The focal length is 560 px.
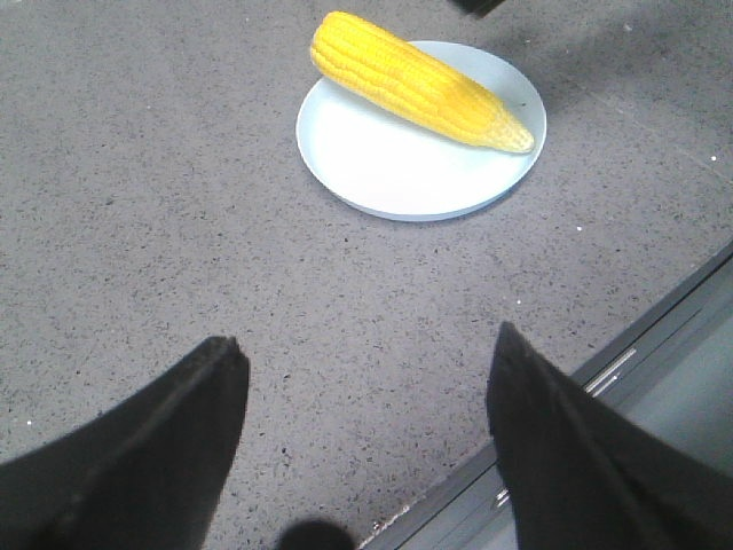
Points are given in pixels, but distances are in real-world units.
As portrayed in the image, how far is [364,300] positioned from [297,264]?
0.179ft

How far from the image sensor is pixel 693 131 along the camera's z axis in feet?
1.363

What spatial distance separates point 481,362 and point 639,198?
0.166 metres

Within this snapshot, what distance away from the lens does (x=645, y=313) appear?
13.27 inches

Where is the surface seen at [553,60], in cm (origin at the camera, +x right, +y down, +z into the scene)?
(15.6, -15.8, 47.3)

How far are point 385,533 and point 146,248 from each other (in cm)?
24.4

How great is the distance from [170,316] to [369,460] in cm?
15.7

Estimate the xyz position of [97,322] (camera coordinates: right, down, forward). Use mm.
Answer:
(-172, 47, 362)

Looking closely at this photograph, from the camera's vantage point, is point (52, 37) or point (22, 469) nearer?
point (22, 469)

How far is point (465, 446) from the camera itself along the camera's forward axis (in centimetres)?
30.1

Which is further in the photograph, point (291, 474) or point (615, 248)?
point (615, 248)

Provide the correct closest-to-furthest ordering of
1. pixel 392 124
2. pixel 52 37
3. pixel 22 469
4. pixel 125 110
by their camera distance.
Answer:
pixel 22 469 → pixel 392 124 → pixel 125 110 → pixel 52 37

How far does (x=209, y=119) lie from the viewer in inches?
18.32

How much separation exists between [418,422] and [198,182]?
24.3 cm

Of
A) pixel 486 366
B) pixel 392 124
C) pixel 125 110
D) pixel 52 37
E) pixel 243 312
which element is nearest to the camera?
pixel 486 366

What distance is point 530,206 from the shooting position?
387mm

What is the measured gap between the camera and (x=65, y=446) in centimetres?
7.3

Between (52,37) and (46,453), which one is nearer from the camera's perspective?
(46,453)

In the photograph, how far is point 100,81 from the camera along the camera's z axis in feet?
1.659

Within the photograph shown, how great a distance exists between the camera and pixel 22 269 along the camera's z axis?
0.391 metres

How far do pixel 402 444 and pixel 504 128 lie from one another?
0.740 ft

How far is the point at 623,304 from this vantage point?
341mm

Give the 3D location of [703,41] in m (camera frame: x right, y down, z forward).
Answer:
(0.280, -0.173, 0.471)
